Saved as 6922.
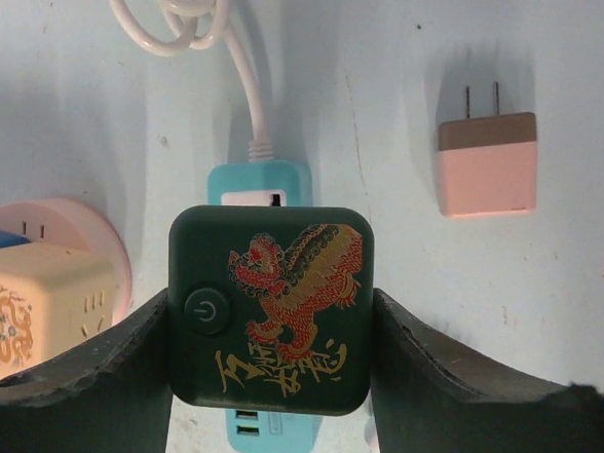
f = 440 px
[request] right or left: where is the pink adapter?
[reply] left
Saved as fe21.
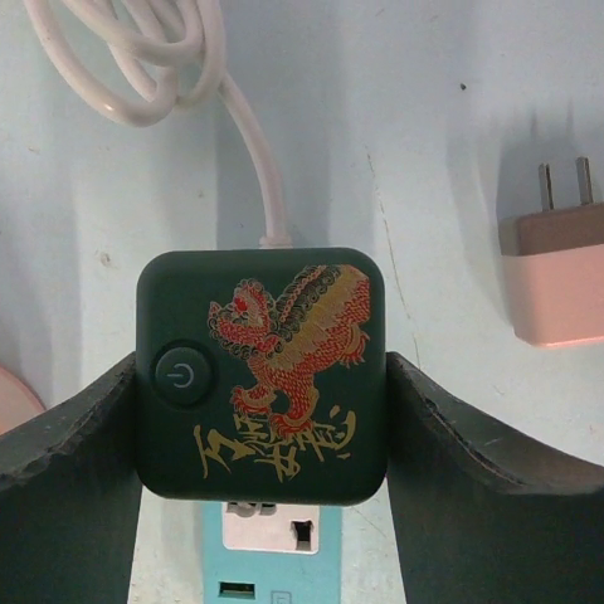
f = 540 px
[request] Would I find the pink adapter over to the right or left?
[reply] right
